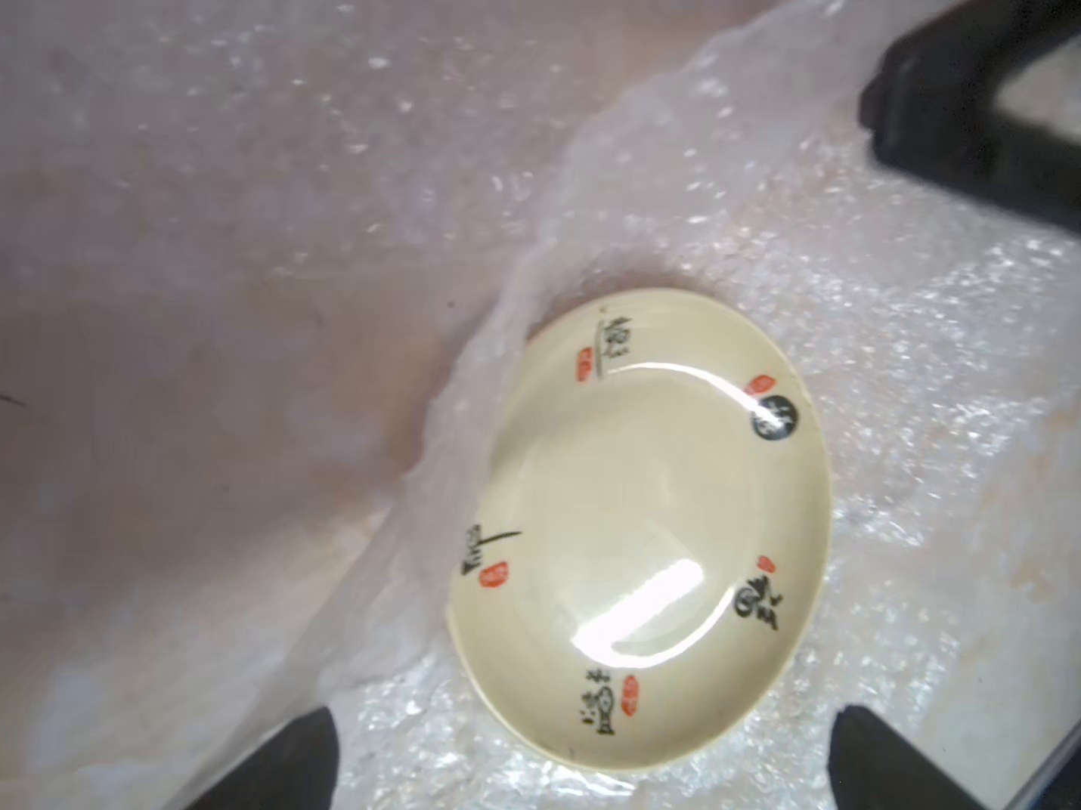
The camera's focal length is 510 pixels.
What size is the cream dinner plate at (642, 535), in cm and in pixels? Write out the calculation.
Actual size ≈ 15.4 cm
Edges: (581, 769), (718, 302)
Size in pixels = √((718 - 581)² + (769 - 302)²) = 487 px
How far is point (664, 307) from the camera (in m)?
0.173
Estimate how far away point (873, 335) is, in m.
0.230
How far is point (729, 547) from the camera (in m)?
0.204
